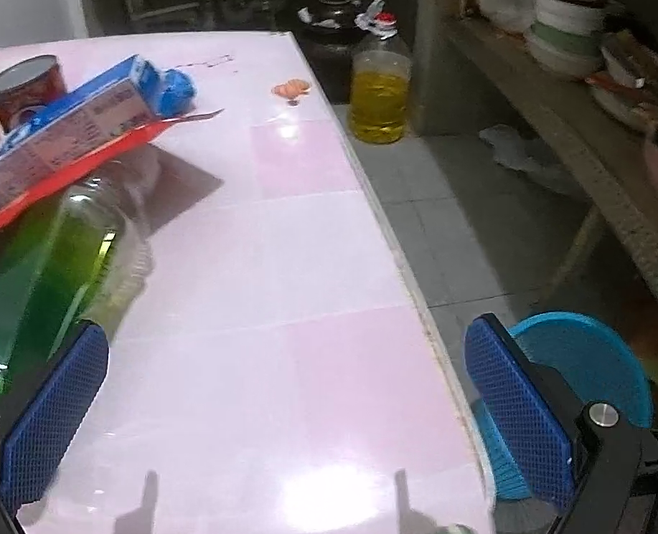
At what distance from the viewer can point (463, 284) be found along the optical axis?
865mm

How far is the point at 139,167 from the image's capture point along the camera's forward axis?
25.8 centimetres

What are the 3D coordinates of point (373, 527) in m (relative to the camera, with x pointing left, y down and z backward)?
(-0.022, 0.114, -0.168)

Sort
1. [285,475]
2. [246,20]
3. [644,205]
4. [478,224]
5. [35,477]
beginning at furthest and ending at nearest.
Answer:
1. [246,20]
2. [478,224]
3. [644,205]
4. [285,475]
5. [35,477]

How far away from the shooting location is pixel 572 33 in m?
0.63

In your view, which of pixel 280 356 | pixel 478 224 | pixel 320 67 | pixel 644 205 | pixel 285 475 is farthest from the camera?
pixel 320 67

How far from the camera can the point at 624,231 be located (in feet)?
1.66

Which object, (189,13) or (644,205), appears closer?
(644,205)

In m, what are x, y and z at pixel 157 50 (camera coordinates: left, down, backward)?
(0.216, -0.272, -0.482)

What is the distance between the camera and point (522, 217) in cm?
99.5

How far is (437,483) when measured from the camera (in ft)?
0.59

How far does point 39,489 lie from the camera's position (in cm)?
6.4

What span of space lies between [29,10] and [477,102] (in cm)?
122.2

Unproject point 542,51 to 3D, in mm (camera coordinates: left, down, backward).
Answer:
(-419, -390, -699)

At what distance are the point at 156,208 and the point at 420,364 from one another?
20.3 cm

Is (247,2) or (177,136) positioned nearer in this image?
(177,136)

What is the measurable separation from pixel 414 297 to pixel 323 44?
1.10 meters

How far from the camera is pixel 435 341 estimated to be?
23.4 centimetres

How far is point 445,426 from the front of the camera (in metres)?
0.20

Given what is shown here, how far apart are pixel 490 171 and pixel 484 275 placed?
36.5 cm

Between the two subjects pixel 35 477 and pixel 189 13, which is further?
pixel 189 13

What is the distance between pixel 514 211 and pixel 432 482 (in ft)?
3.09

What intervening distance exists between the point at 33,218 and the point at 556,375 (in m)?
0.24
